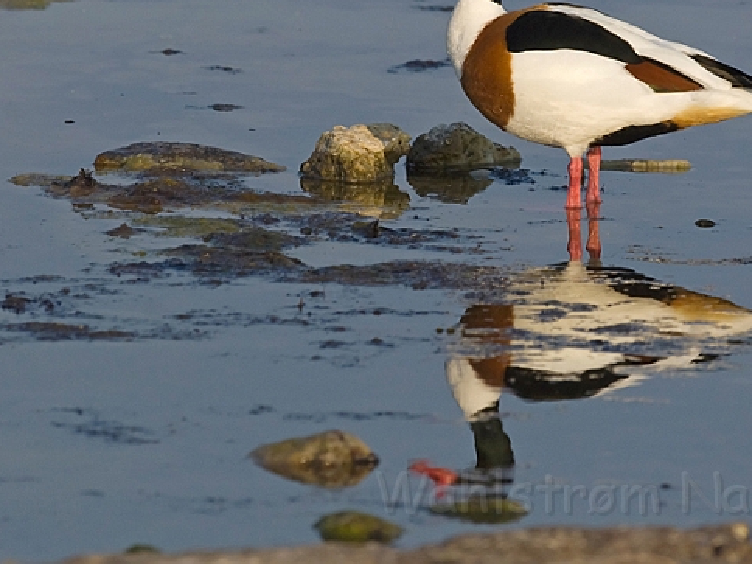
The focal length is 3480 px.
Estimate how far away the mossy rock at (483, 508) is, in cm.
1056.2
